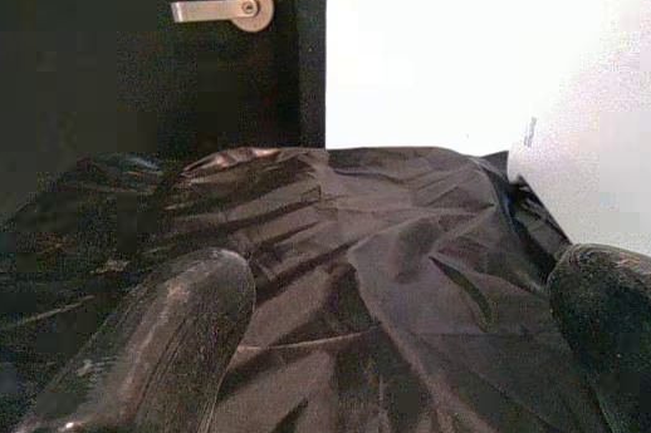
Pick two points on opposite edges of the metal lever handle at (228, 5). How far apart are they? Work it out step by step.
Physical span ≈ 13.3 cm
Endpoints: (170, 5), (273, 5)
Span in pixels = 273 − 170 = 103 px
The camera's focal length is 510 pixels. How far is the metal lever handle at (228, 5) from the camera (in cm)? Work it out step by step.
Depth = focal length × physical span / span in pixels = 510 × 13.3 / 103 = 65.9 cm
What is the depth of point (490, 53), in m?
0.650
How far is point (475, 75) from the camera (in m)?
0.660
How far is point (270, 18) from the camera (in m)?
0.697
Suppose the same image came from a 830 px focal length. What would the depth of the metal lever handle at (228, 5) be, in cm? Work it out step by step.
Depth = focal length × physical span / span in pixels = 830 × 13.3 / 103 = 107.2 cm
